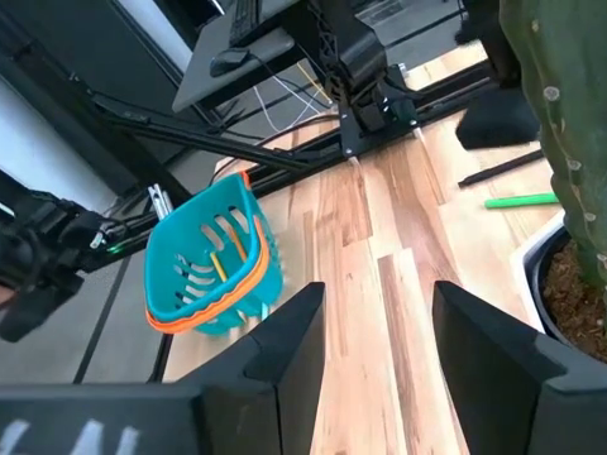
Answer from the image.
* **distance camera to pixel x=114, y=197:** 333.9 cm
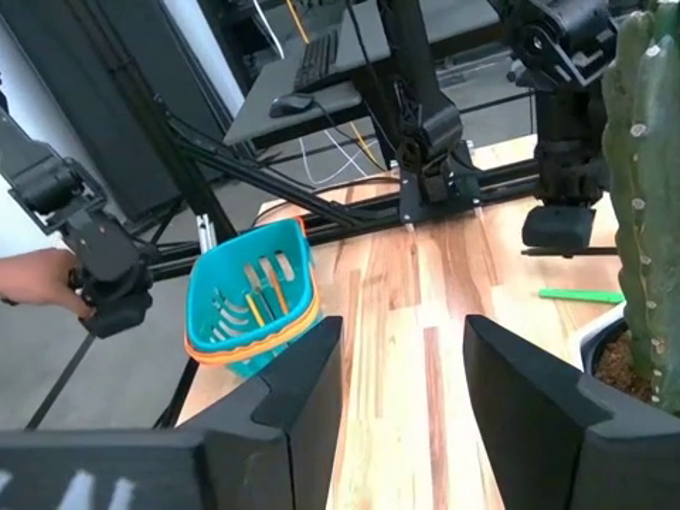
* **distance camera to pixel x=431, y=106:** 61.8 cm
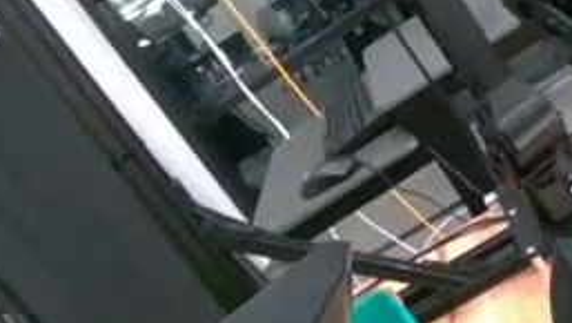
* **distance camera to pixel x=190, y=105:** 402.4 cm
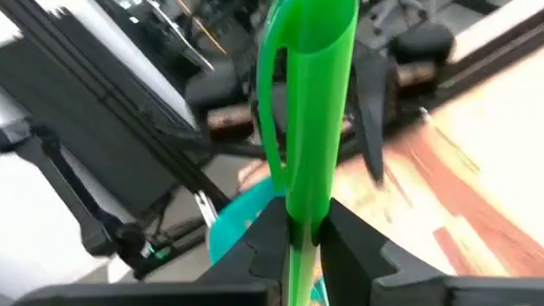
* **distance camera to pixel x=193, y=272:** 67.5 cm
